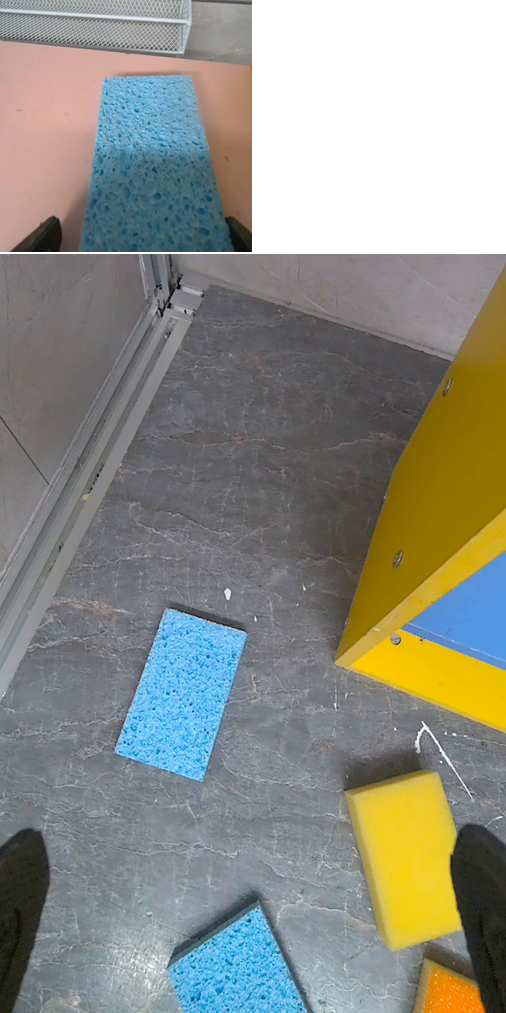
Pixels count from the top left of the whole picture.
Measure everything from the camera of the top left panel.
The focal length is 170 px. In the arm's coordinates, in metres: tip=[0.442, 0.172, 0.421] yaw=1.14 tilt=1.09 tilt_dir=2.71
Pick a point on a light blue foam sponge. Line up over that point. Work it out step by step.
Light blue foam sponge: pixel (153, 169)
Where the gripper would land: (140, 223)
Offset right in the picture ≈ 0.008 m
Offset up in the picture ≈ 0.023 m
Picture right, in the arm's axes = (cos(yaw), sin(yaw)) = (cos(1.14), sin(1.14)) = (0.418, 0.909)
Picture up, in the arm's axes = (-sin(yaw), cos(yaw)) = (-0.909, 0.418)
Move = offset right × picture right + offset up × picture up = 0.008 × (0.418, 0.909) + 0.023 × (-0.909, 0.418) = (-0.018, 0.017) m
Goal = tip + move = (0.442, 0.172) + (-0.018, 0.017) = (0.424, 0.189) m
Distance to move = √((-0.018)² + 0.017²) = 0.025 m
Already lined up (within 0.02 m)? 0.025 ≥ 0.02, so no
